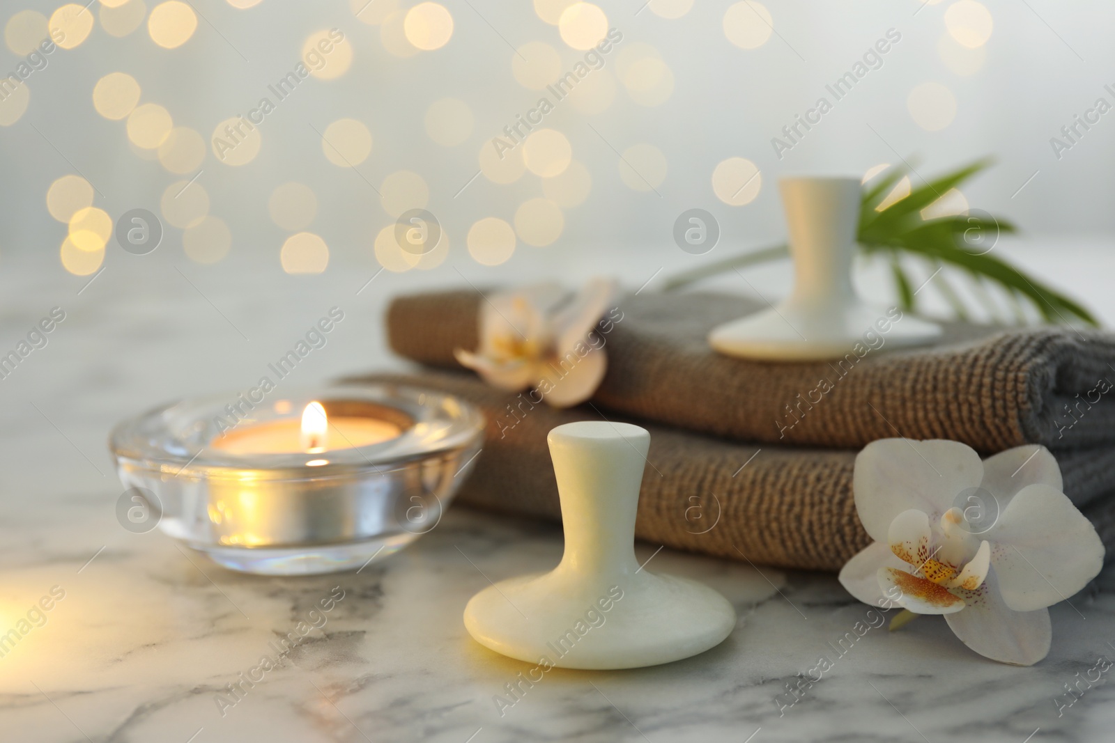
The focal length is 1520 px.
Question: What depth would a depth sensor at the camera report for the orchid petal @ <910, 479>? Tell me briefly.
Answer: Somewhere near 34.7 centimeters.

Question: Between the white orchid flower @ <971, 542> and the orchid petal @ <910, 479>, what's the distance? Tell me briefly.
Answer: Best guess: 1.9 centimeters.

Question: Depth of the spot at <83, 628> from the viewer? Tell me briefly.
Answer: 36.4 centimeters, roughly.

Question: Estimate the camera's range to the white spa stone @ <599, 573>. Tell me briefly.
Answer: 34.6 centimeters or so.

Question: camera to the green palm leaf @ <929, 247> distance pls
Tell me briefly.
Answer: Looks like 54.0 centimeters.

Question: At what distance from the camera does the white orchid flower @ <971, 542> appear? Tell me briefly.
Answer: 34.1 centimeters, roughly.

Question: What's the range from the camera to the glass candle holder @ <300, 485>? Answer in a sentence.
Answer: The camera is 37.0 centimeters from the glass candle holder @ <300, 485>.

